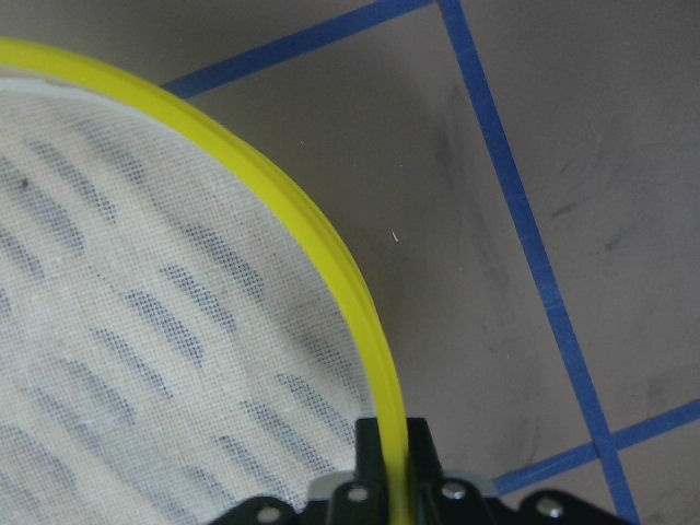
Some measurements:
the spot at pixel column 629, row 370 vs the spot at pixel column 178, row 185 closest	spot at pixel column 178, row 185
the spot at pixel column 349, row 90 behind the spot at pixel column 195, row 476 (depth) (cm)	7.8
Euclidean distance the spot at pixel column 541, row 67 to the spot at pixel column 368, row 365 (cm)	18.5
depth reading for the spot at pixel column 458, row 341 (cm)	24.9
farther item, the spot at pixel column 541, row 67 vs the spot at pixel column 368, row 365	spot at pixel column 541, row 67
